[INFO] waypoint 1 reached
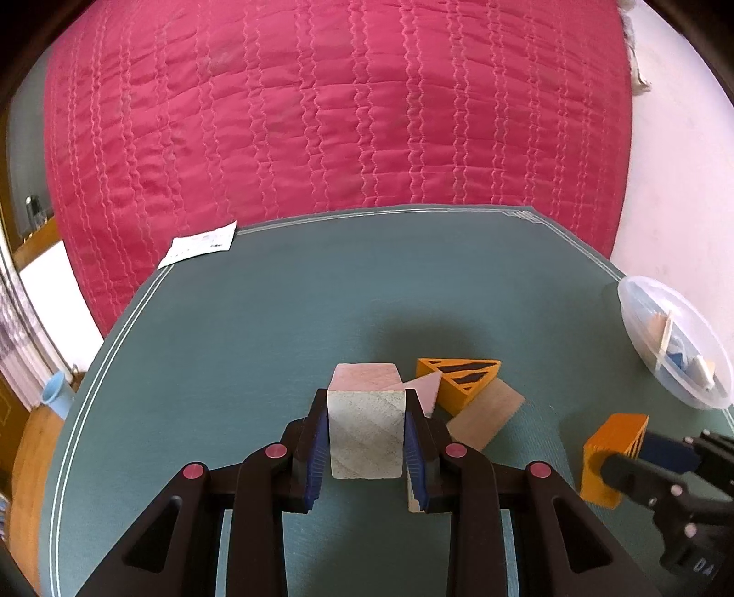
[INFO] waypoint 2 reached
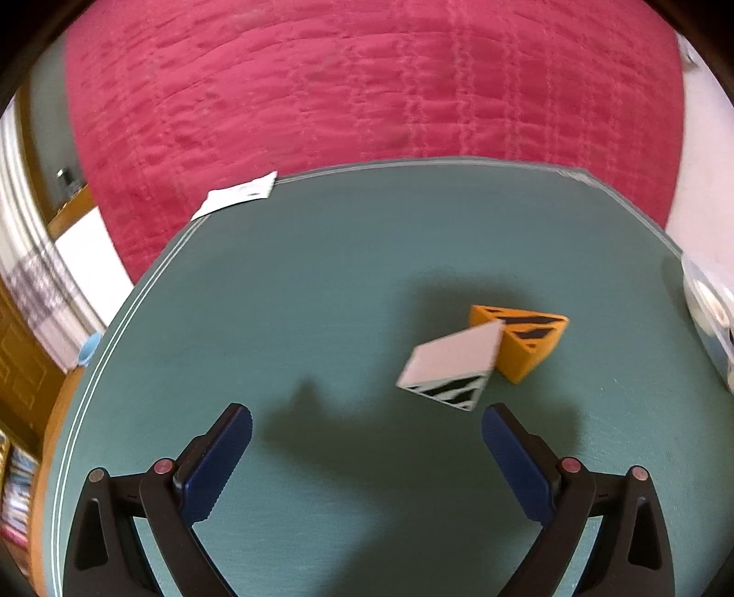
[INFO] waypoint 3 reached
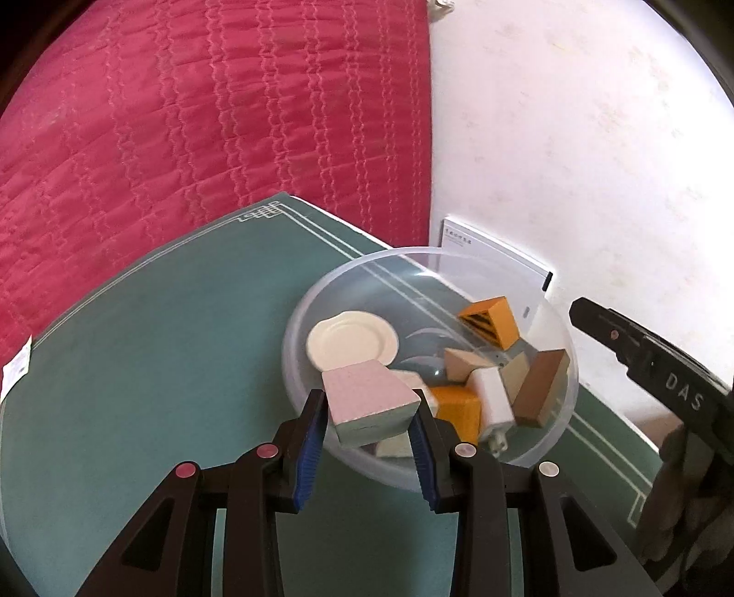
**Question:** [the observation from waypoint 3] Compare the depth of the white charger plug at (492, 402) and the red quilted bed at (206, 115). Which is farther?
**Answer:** The red quilted bed.

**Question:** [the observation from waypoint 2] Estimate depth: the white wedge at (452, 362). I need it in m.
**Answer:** ~0.127 meters.

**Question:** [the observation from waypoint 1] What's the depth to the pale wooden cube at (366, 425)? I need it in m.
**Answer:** ~0.102 meters.

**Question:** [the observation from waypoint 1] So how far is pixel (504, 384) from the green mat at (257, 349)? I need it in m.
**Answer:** ~0.202 meters.

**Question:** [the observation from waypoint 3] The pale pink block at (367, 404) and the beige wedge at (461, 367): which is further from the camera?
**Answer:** The beige wedge.

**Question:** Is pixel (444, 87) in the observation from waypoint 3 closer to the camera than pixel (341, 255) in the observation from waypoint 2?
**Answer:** No.

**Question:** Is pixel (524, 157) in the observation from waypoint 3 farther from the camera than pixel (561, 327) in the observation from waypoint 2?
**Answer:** Yes.

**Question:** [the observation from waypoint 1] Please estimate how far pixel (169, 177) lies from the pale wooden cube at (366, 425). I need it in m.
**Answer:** ~0.609 meters.

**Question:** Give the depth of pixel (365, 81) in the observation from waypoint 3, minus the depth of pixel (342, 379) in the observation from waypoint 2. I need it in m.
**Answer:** 0.380 meters.

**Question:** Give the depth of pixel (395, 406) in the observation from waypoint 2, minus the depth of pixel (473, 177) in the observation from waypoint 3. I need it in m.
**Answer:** -0.611 meters.

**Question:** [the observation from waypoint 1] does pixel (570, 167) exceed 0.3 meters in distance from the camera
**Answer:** Yes.

